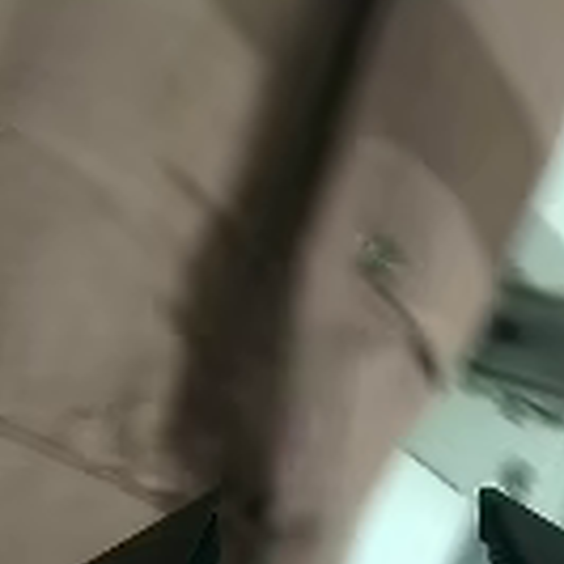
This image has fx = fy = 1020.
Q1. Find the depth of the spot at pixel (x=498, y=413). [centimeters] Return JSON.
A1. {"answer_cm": 39.1}

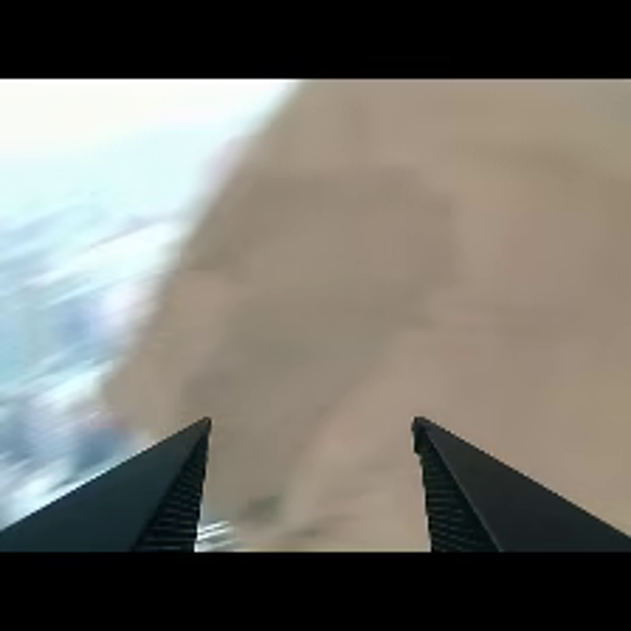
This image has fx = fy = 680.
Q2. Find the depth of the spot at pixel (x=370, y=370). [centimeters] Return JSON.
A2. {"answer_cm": 37.9}

